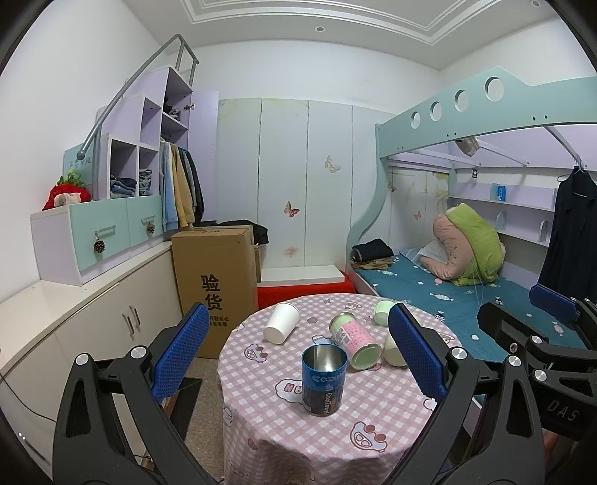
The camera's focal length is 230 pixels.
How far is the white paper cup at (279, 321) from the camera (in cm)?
53.1
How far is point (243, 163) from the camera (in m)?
1.766
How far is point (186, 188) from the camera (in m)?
1.347
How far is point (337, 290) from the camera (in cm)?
164.4
